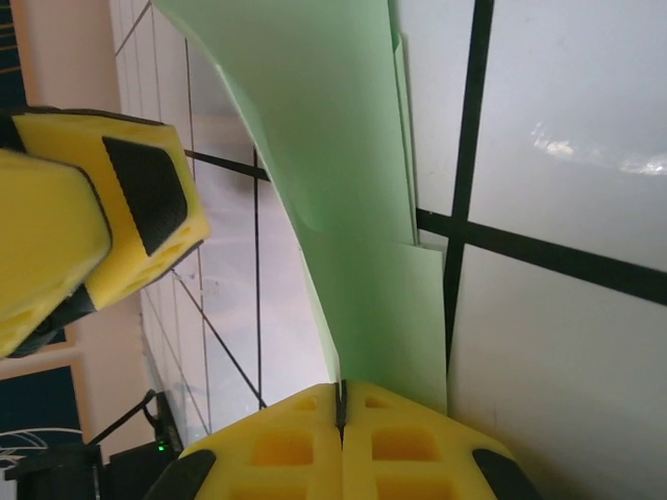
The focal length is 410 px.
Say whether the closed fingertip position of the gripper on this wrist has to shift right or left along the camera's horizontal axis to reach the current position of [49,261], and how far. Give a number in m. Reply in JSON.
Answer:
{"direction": "left", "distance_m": 0.050}

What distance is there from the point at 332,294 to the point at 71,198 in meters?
0.055

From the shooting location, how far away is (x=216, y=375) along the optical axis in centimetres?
25.5

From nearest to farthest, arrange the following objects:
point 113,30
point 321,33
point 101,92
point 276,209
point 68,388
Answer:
point 321,33
point 276,209
point 113,30
point 101,92
point 68,388

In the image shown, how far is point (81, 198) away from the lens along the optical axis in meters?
0.070

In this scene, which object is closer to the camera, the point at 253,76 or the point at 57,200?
the point at 57,200

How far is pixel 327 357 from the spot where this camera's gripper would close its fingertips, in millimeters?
28

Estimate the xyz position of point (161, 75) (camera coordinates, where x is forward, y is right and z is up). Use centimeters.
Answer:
(29.2, -12.3, 12.8)

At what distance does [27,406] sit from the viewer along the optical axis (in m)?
0.648

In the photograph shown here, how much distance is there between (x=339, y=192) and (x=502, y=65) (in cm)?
4.1

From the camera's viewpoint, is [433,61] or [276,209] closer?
[433,61]

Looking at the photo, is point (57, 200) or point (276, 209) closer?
point (57, 200)

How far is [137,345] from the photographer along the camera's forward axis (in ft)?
2.320

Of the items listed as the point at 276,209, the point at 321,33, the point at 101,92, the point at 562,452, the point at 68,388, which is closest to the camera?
the point at 562,452

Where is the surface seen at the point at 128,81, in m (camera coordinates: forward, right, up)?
(0.454, -0.227, 0.192)

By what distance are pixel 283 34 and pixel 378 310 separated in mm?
64

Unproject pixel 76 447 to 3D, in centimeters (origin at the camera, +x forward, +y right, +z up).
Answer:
(41.7, -26.3, -19.8)

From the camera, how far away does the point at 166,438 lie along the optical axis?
47.1 cm

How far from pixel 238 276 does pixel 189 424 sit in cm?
25.7

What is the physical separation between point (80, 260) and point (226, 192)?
0.399 ft

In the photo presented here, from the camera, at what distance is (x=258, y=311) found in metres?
0.171

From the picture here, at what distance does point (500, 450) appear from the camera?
0.206ft

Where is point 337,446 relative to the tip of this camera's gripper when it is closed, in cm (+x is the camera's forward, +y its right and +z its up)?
(-2.9, -0.1, 0.4)

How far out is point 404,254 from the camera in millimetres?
82

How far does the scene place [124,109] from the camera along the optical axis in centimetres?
52.1

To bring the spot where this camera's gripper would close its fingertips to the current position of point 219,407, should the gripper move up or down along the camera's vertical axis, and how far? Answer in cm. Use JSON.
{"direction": "down", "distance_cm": 6.2}

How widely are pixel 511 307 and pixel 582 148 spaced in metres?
0.026
